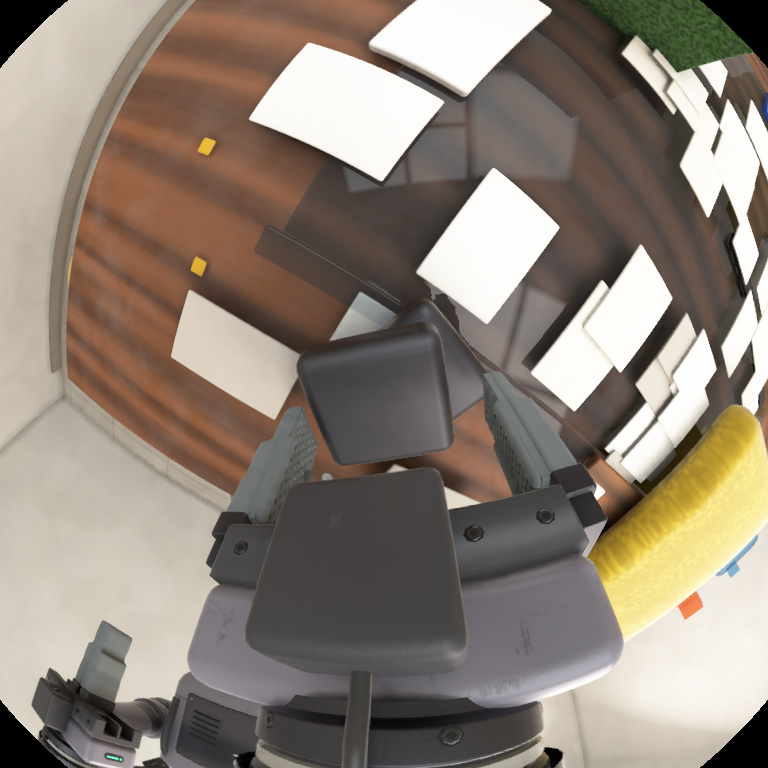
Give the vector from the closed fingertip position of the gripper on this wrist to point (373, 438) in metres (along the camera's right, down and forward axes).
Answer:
(-0.012, 0.015, 0.003)

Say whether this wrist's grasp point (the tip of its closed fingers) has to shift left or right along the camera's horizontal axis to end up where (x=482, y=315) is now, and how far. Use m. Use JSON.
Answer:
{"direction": "right", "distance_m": 0.054}

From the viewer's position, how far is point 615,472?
0.24 metres

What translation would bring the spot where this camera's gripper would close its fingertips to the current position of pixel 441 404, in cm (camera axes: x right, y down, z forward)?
(2.3, -0.5, -0.7)

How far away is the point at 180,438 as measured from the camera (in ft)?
0.83

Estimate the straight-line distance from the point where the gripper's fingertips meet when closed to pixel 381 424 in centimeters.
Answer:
1.0

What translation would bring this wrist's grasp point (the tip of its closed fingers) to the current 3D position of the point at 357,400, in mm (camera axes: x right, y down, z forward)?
(-19, -7, -8)

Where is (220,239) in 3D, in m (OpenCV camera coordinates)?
(-0.113, -0.100, 0.169)

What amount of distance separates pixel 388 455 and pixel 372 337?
0.07m

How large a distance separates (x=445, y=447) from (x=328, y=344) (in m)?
0.09

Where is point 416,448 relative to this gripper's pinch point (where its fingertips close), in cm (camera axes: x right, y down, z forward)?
(1.2, 2.1, 0.6)

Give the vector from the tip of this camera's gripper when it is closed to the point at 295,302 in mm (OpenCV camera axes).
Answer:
(-66, -70, 34)

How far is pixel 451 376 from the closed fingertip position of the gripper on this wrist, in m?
0.04

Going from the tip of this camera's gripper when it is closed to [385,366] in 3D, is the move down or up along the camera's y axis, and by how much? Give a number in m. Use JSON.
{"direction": "up", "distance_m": 0.023}

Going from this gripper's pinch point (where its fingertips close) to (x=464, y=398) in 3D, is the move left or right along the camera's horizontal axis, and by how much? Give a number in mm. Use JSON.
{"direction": "right", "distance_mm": 43}

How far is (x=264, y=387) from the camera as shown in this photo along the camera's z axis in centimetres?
20.1

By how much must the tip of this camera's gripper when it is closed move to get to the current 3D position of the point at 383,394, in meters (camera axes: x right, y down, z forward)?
(-0.006, -0.010, -0.010)

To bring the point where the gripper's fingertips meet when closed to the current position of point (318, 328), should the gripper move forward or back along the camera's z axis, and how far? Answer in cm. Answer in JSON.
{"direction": "forward", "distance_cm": 4.3}

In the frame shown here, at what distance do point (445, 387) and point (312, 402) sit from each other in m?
0.07

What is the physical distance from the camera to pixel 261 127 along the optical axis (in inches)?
5.23
